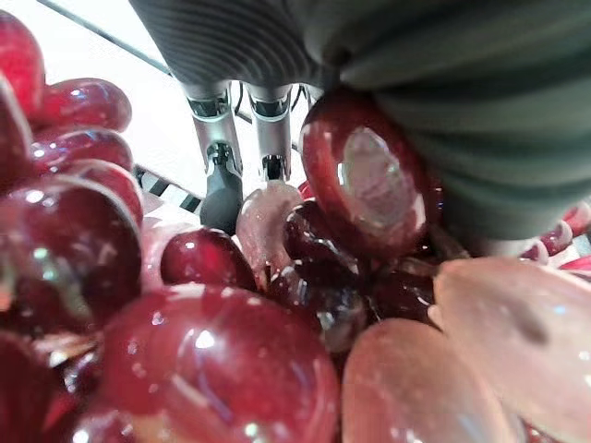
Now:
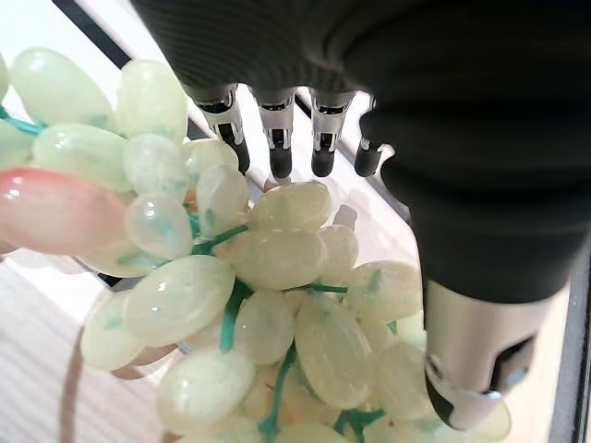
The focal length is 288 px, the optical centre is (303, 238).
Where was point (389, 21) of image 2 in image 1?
on the gripper
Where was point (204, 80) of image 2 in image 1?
on the gripper
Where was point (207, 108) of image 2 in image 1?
on the gripper
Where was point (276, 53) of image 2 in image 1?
on the gripper
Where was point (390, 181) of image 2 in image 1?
on the gripper
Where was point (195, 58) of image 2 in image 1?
on the gripper
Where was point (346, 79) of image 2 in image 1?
on the gripper
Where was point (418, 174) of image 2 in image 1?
on the gripper
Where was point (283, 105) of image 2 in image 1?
on the gripper
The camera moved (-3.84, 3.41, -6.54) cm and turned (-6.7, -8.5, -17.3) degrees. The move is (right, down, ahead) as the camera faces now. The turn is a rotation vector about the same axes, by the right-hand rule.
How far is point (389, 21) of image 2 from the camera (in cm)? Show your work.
Same point in image 1: it moves with the camera, so can't triangulate
Depth by eye ≈ 4.2 cm
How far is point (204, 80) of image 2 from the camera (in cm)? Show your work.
Same point in image 1: it moves with the camera, so can't triangulate
Depth by eye ≈ 8.3 cm
